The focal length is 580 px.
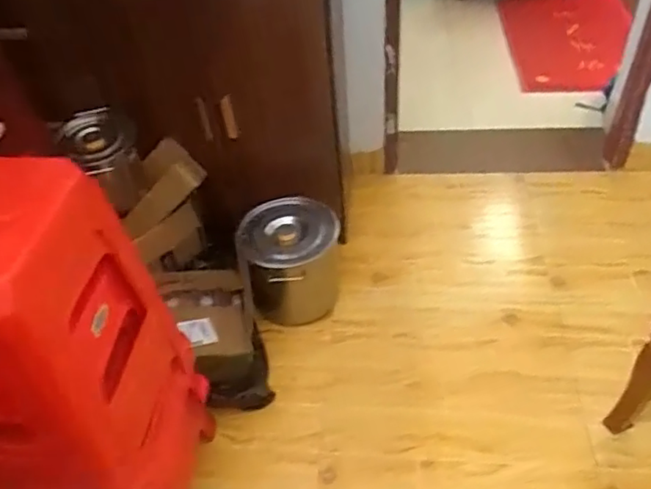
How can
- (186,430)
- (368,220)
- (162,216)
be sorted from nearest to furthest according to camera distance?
(186,430), (162,216), (368,220)

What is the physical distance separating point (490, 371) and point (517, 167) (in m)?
0.926

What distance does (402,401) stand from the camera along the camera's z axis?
1.473 m

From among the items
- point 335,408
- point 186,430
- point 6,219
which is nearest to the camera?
point 6,219

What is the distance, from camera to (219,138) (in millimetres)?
1581

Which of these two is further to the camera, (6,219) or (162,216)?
(162,216)

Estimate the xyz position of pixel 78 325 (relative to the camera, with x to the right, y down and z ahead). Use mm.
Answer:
(-384, 126, 886)

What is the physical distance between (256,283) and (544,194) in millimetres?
1142

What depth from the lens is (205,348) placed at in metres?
1.439

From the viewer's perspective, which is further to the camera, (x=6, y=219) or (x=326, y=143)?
(x=326, y=143)

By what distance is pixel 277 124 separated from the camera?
160.4cm

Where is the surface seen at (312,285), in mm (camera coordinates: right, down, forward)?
(-40, 123, 1729)

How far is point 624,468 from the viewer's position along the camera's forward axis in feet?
4.292

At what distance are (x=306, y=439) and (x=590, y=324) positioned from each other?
81.5 centimetres

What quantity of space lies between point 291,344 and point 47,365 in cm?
82.6

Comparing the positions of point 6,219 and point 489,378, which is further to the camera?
point 489,378

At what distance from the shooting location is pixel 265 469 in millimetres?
1332

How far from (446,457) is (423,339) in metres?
0.343

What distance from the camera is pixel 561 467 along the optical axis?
4.375 feet

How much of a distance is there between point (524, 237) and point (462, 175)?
36.5 cm

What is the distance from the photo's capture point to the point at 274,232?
1566 millimetres

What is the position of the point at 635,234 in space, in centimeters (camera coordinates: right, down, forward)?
(101.7, -3.2, 198.1)

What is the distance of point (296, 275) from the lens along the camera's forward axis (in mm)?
1448
